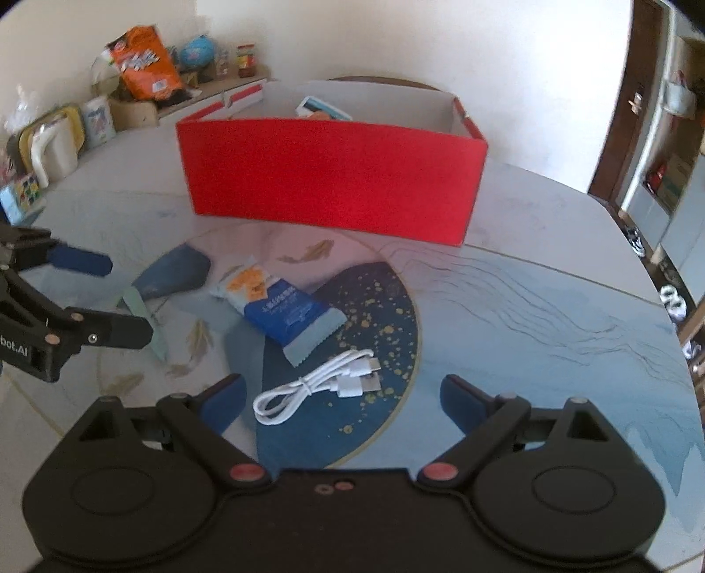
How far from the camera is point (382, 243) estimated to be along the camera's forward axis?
0.30 meters

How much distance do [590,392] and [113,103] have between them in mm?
1094

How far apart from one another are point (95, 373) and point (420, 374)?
0.23 m

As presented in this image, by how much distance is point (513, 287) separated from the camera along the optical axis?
26.4cm

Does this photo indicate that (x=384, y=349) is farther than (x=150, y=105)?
No

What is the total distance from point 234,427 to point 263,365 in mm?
46

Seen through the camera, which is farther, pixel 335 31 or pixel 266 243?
pixel 335 31

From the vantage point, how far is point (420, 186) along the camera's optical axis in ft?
0.85

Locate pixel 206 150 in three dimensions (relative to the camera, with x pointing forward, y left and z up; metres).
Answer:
(0.262, 0.129, 0.140)

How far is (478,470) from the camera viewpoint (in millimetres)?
58

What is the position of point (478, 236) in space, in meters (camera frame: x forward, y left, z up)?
(0.313, -0.137, 0.067)

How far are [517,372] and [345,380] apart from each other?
0.12 meters

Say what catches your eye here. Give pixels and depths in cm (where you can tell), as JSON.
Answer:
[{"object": "coiled white cable", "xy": [317, 388]}, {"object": "blue-and-white snack packet", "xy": [282, 304], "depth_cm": 22.0}, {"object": "mint-green pen-like stick", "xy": [159, 344], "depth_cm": 20.9}]

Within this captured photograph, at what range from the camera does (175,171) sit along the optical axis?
0.41 m

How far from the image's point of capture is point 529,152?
3.180 ft

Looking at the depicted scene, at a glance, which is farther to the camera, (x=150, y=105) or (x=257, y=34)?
(x=257, y=34)

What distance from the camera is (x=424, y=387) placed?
196 millimetres

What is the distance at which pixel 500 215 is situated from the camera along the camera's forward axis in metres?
0.35
